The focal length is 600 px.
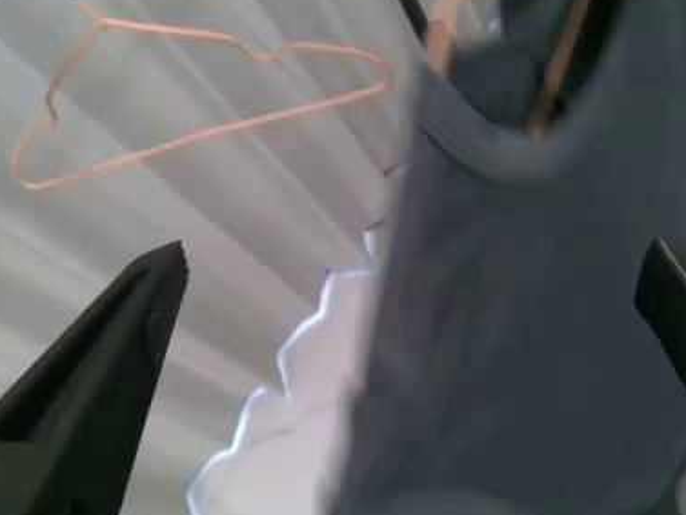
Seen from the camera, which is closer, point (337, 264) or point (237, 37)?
point (237, 37)

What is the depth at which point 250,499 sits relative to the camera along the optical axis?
4.651 feet

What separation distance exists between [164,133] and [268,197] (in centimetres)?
29.6

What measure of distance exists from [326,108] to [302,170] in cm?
16.4

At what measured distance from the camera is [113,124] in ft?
3.72

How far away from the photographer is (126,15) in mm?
1088

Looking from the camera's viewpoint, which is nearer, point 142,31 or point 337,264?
point 142,31

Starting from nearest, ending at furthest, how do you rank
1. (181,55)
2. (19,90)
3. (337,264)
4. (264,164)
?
(19,90) < (181,55) < (264,164) < (337,264)

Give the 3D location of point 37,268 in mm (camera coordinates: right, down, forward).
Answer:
(-559, 21, 1104)

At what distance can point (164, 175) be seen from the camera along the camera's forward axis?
122.6 cm

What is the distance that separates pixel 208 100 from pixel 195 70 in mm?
65

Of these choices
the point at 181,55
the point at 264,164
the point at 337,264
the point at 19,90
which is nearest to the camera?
the point at 19,90

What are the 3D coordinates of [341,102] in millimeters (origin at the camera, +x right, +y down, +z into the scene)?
(-3, -384, 1491)

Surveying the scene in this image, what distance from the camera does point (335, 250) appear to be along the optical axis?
1591mm

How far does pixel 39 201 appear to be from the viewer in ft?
3.54

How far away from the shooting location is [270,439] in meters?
1.48

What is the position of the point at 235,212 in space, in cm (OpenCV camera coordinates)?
(-24.3, -10.3, 136.9)

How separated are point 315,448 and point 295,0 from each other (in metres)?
1.03

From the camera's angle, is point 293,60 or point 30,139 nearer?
point 30,139

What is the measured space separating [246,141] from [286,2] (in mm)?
319

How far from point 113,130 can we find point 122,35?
0.17 meters

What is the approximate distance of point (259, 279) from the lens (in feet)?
4.83

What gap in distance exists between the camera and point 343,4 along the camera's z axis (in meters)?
1.47
